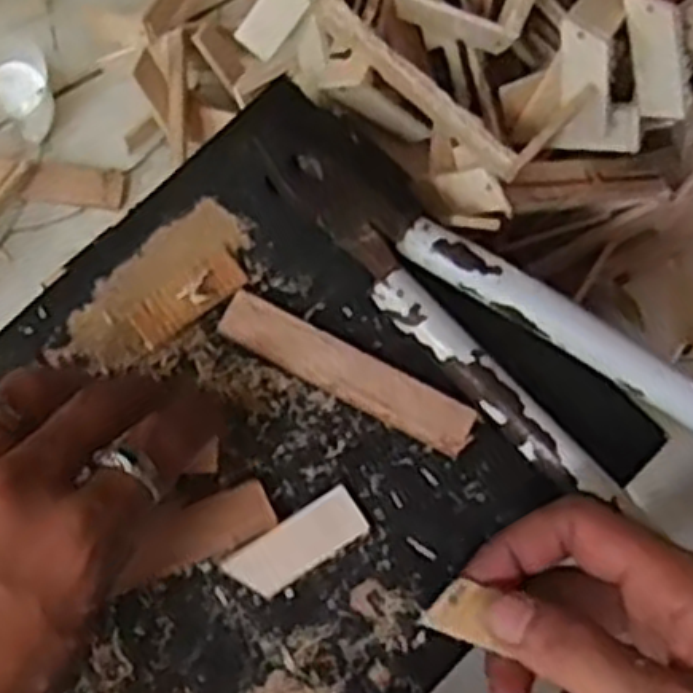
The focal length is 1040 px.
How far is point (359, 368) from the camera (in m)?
0.380
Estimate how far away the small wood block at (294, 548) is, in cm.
37.4
